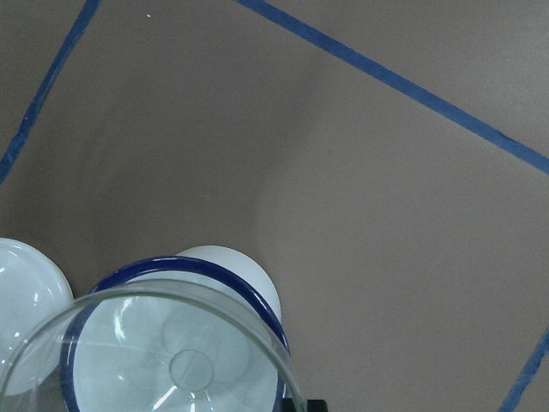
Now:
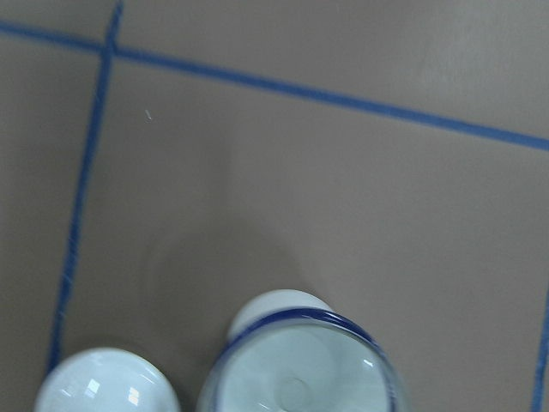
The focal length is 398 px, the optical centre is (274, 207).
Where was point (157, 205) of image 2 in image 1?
[126, 111]
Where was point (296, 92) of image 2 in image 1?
[318, 36]
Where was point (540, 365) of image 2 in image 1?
out of view
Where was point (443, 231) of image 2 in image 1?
[430, 247]
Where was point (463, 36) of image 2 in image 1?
[534, 33]
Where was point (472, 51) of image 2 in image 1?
[538, 55]
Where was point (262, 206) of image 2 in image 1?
[238, 151]
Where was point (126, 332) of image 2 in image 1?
[51, 235]
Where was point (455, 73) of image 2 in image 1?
[510, 73]
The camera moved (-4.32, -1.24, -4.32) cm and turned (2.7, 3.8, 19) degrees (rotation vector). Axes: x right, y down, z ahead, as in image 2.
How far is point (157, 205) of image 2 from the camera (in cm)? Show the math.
In image 1: (126, 111)
Lens distortion: small
Corrected for the turn = (126, 111) rotated by (-2.7, -3.8, -19) degrees = (76, 187)
Parallax in x = 76 - 157 = -81 px
Pixels from centre = 76 - 274 = -198 px
Depth = (focal length * move right - pixels from centre * move ahead) / parallax = (398 * (-4.32) - (-198) * (-4.32)) / (-81) = (-1719.36 - 855.36) / (-81) = -2574.72 / (-81) = 31.8 cm
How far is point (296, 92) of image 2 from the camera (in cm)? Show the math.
In image 1: (318, 36)
Lens distortion: small
Corrected for the turn = (318, 36) rotated by (-2.7, -3.8, -19) degrees = (238, 57)
Parallax in x = 238 - 296 = -58 px
Pixels from centre = 238 - 274 = -36 px
Depth = (focal length * move right - pixels from centre * move ahead) / parallax = (398 * (-4.32) - (-36) * (-4.32)) / (-58) = (-1719.36 - 155.52) / (-58) = -1874.88 / (-58) = 32.3 cm
